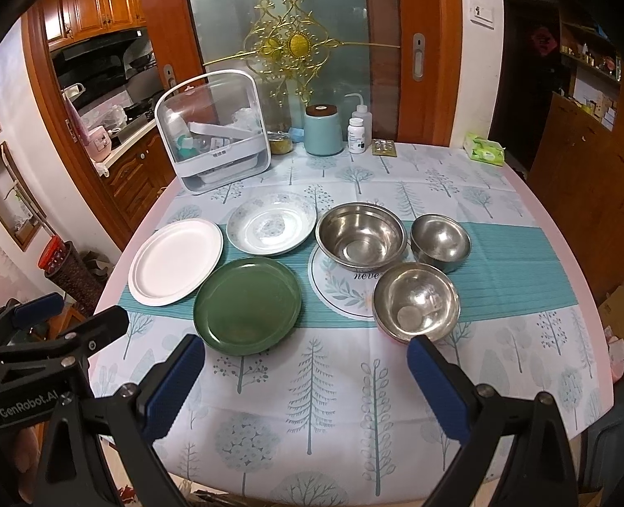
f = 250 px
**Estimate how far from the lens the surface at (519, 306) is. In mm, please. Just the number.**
330

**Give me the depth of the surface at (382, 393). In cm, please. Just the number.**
28.2

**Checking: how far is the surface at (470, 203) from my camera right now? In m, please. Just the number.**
0.517

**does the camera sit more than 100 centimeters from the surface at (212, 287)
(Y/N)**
N

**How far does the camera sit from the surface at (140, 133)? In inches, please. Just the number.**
49.0

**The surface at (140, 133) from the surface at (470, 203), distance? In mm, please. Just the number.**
1813

